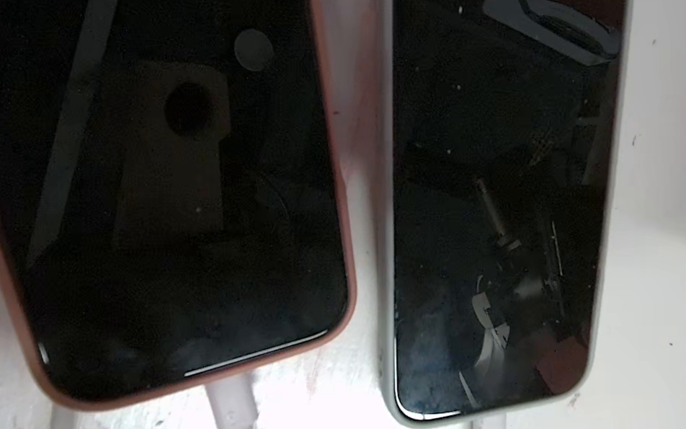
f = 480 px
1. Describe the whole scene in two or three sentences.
Two phones with dark screens lie side by side on a pale surface, one in a salmon-pink case on the left and one in a light grey case on the right. Their glossy screens reflect parts of the surroundings. A pale, plug-like piece sticks out below the left phone.
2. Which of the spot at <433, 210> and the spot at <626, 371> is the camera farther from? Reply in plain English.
The spot at <626, 371> sits farther back.
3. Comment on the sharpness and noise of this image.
The image is somewhat soft and grainy.
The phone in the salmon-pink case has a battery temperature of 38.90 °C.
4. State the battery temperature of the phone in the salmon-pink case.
Its battery temperature is 38.90 °C.
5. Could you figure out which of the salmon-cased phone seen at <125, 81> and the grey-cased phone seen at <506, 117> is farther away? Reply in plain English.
I think the grey-cased phone.
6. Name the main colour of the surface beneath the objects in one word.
White
